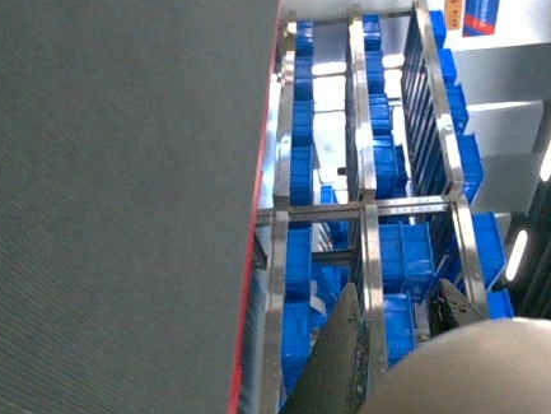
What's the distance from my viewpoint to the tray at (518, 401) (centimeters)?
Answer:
Its depth is about 7.0 centimeters.
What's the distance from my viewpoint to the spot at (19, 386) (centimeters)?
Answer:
Its depth is about 22.6 centimeters.
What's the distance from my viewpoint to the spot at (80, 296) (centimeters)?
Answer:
Its depth is about 27.0 centimeters.
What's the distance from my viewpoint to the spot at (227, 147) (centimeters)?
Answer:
Its depth is about 54.0 centimeters.
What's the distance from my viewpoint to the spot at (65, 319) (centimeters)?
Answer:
Its depth is about 25.8 centimeters.
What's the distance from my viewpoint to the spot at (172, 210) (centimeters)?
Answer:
Its depth is about 38.9 centimeters.
